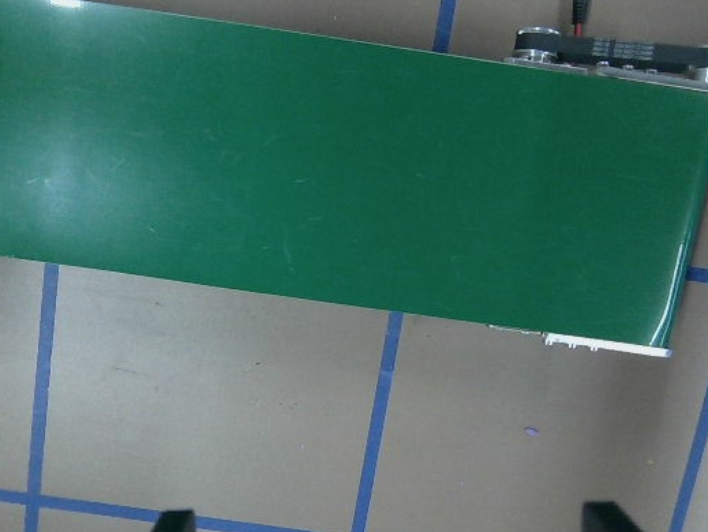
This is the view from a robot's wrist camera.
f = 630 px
Query: Depth-wise, point (x=480, y=263) or point (x=644, y=429): which comes first?
Result: Point (x=480, y=263).
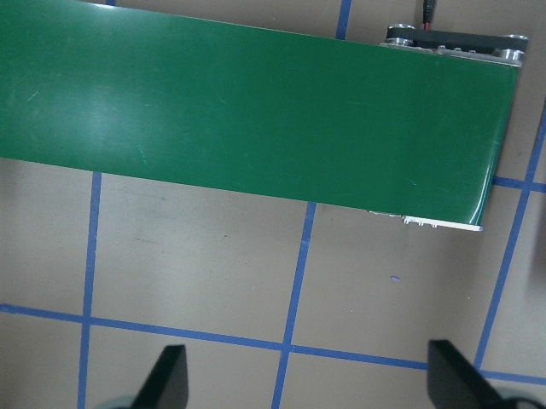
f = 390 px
Query: Depth-wise, point (x=213, y=372) or point (x=431, y=200): which comes first?
Result: Point (x=431, y=200).
